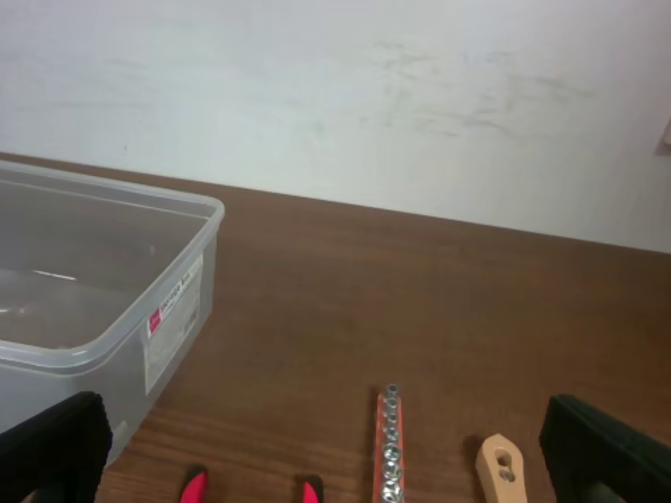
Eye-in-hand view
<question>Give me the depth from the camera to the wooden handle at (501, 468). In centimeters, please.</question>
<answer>27.2 cm.</answer>
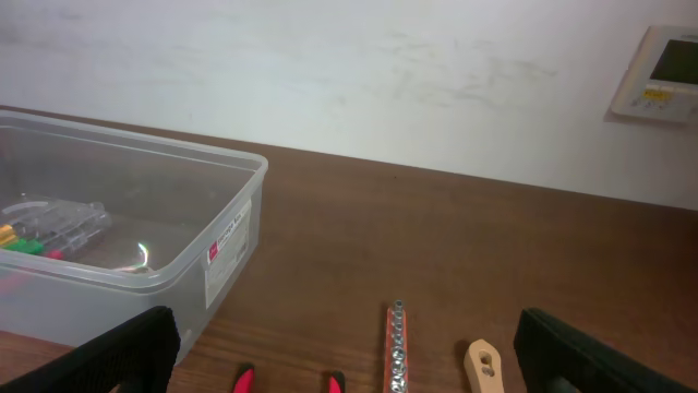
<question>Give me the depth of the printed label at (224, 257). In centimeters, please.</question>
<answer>27.7 cm.</answer>
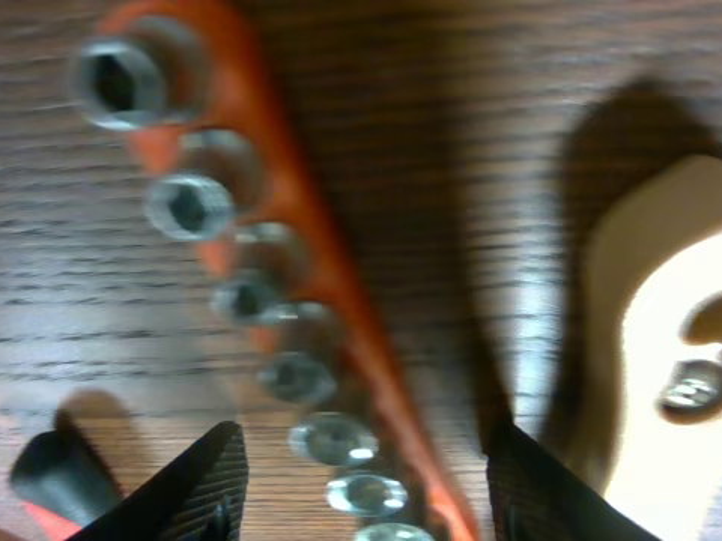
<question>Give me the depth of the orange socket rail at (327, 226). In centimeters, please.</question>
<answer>7.2 cm.</answer>
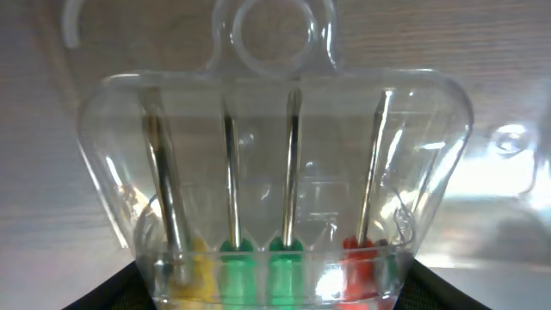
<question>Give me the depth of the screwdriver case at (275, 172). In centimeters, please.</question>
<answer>12.9 cm.</answer>
